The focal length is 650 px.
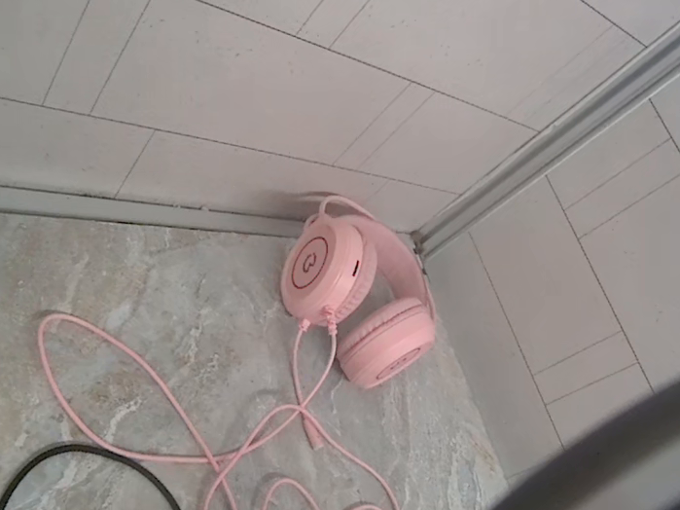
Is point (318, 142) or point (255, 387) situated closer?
point (255, 387)

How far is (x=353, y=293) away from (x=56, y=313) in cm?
26.0

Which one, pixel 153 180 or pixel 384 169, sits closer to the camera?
pixel 153 180

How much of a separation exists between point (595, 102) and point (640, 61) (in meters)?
0.057

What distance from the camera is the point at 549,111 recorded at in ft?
2.570

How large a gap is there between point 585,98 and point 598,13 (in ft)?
0.468

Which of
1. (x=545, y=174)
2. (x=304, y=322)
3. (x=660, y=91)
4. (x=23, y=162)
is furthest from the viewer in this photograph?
(x=545, y=174)

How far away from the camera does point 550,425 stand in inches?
31.90

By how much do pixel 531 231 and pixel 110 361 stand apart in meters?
0.553

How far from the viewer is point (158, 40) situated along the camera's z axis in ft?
1.586

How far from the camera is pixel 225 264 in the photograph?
63.2 centimetres

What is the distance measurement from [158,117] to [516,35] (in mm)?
336

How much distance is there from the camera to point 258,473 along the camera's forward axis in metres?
0.536

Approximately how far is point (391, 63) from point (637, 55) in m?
0.305

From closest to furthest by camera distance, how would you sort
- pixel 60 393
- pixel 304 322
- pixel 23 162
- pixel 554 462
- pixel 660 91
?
1. pixel 554 462
2. pixel 60 393
3. pixel 23 162
4. pixel 304 322
5. pixel 660 91

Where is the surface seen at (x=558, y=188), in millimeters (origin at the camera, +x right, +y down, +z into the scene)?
(261, -69, 822)

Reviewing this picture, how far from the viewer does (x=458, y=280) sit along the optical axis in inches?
35.85

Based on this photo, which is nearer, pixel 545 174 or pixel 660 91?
pixel 660 91

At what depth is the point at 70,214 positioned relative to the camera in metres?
0.544

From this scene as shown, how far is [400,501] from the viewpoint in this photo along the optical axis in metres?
0.630

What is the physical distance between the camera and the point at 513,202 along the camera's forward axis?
86.0cm

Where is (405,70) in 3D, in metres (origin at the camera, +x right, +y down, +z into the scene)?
(0.056, -0.153, 0.623)

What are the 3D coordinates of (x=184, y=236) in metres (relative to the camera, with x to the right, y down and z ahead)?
(-0.150, -0.012, 0.613)
